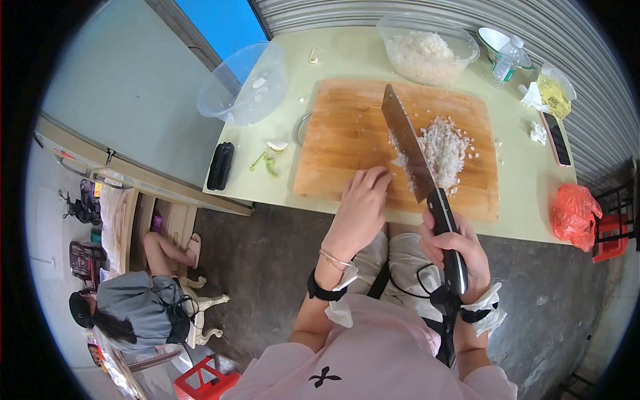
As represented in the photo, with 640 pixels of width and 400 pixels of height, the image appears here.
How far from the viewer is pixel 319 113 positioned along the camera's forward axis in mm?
381

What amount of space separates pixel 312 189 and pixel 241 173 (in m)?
0.177

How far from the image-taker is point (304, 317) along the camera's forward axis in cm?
29.2

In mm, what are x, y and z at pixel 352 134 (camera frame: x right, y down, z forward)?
(26, -130, 361)

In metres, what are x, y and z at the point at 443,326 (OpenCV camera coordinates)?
(0.263, 0.302, 0.393)

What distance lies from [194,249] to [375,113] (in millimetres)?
1473

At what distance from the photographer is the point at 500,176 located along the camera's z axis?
30.5 cm

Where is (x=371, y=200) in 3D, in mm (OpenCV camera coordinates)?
(44, -6, 266)

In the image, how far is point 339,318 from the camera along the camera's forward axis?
27.0cm

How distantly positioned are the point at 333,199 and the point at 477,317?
1.015 ft

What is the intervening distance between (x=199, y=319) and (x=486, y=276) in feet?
4.183

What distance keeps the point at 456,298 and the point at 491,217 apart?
16.3cm

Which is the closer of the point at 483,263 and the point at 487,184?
the point at 483,263

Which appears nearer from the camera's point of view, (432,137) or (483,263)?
(483,263)

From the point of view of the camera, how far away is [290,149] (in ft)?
1.296

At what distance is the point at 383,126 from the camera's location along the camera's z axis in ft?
1.156

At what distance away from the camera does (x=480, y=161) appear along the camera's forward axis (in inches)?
12.19

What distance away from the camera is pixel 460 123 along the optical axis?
0.328 metres

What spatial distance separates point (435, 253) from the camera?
0.703 ft

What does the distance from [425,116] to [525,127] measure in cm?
29.9
